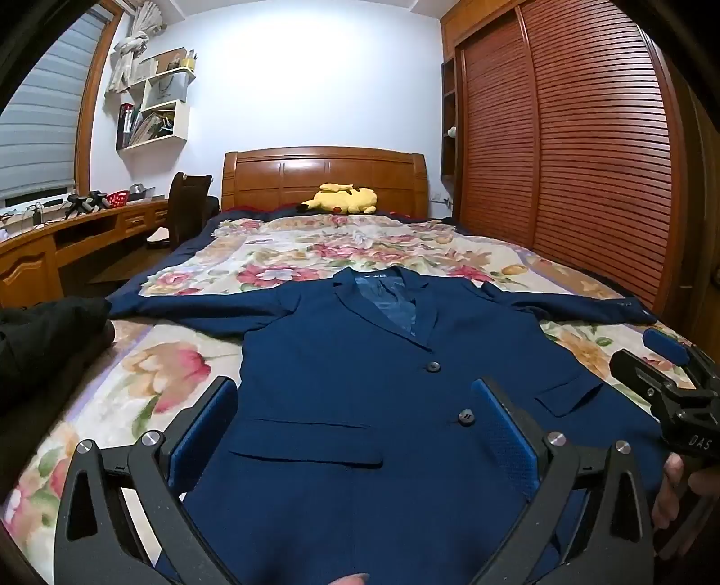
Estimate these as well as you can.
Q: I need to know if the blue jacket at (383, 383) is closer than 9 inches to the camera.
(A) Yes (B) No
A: (B)
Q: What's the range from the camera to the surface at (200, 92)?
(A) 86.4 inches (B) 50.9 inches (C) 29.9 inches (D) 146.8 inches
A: (B)
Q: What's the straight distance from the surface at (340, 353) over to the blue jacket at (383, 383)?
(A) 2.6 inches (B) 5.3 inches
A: (A)
